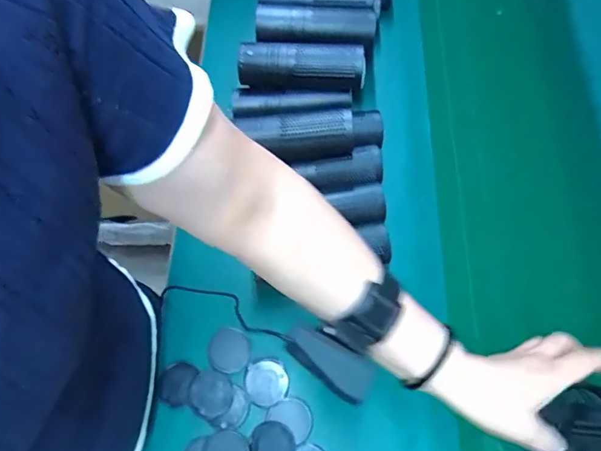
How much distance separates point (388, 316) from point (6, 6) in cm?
29.4

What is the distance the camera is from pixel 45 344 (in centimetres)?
21.2

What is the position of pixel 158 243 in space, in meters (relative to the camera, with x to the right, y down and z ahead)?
(-0.365, 0.048, 1.214)

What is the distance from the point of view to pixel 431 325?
1.204 ft

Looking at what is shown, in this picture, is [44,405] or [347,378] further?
[347,378]

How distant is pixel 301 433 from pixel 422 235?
52.3 cm

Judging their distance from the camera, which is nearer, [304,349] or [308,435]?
[304,349]

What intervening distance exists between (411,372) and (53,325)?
10.32 inches

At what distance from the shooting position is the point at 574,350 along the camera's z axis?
15.45 inches

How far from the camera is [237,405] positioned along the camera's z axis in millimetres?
527

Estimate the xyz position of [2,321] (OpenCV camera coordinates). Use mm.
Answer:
(-123, 40, 193)

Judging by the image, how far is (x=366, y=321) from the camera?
1.165 feet

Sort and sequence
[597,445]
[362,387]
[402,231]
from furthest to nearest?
[402,231] > [597,445] > [362,387]

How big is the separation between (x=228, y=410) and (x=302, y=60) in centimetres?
43.9

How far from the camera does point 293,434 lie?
1.678 ft

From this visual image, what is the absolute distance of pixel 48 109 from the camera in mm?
188

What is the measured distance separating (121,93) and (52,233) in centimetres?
7.3

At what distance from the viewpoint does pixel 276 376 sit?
0.54 meters

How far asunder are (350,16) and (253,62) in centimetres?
15.0

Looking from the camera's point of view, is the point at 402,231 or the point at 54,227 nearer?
the point at 54,227

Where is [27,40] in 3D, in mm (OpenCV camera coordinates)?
(-102, -69, 177)

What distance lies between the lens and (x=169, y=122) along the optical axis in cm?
25.1

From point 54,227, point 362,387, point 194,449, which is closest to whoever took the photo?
point 54,227
